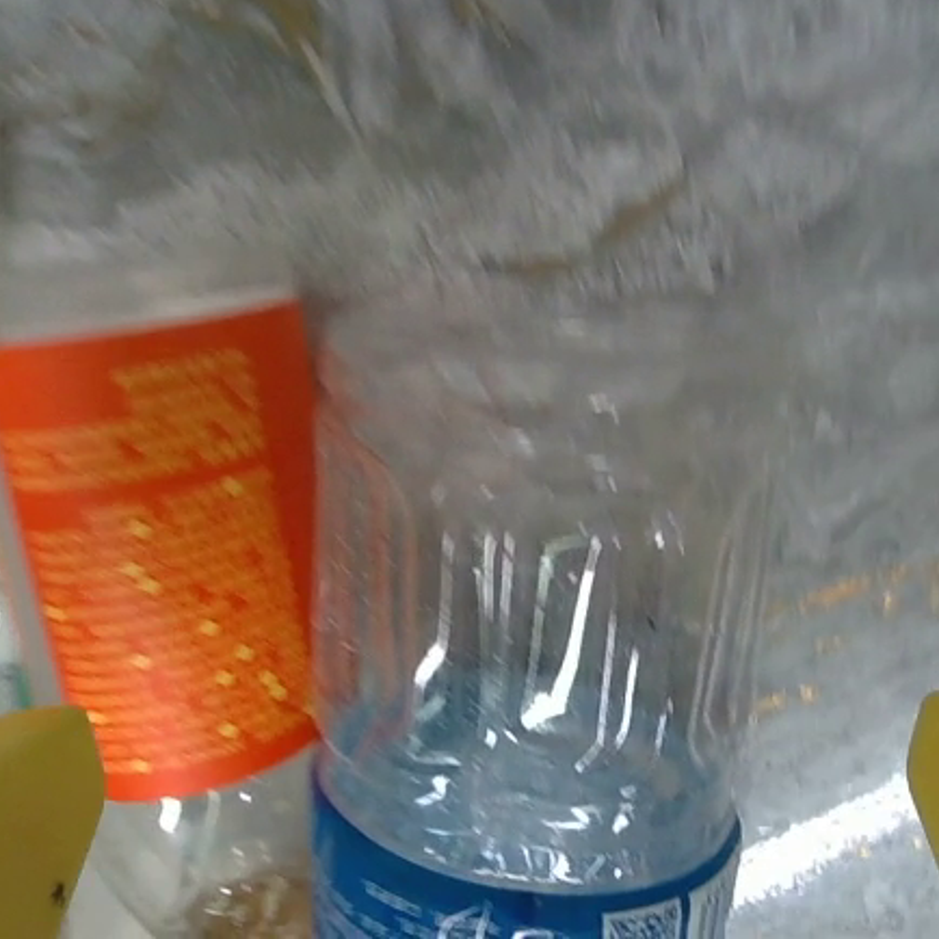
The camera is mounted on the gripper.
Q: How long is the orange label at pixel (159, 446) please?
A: 7.3 centimeters
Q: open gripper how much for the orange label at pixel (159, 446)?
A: 4.2 centimeters
